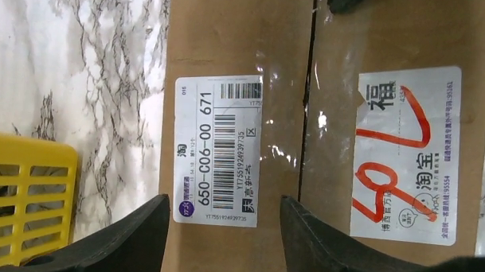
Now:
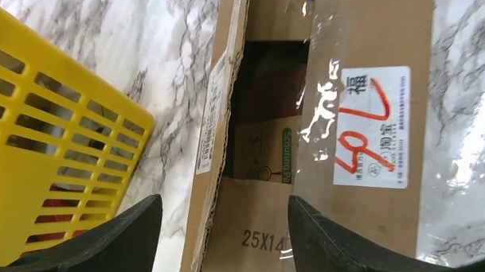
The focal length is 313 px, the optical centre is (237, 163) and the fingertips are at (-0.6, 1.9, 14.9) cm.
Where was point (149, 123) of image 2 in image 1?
[73, 157]
